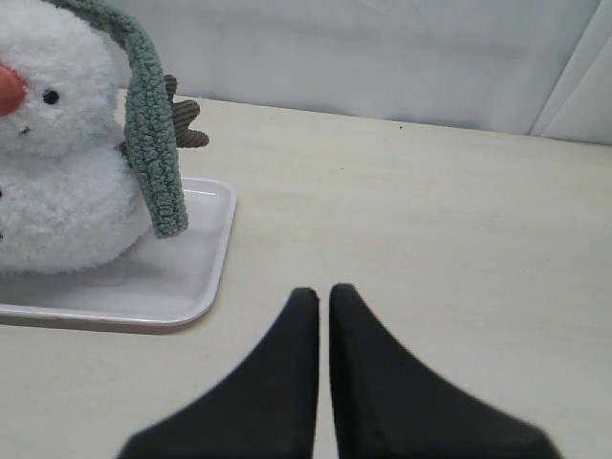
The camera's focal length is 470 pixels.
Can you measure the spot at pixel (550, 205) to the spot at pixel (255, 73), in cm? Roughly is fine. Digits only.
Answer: 42
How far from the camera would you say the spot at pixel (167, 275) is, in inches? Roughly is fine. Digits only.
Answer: 15
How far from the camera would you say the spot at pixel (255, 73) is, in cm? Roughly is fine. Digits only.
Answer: 67
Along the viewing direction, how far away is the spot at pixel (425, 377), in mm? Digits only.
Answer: 73
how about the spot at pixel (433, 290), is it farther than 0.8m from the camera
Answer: no
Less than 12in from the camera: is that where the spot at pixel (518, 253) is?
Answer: no
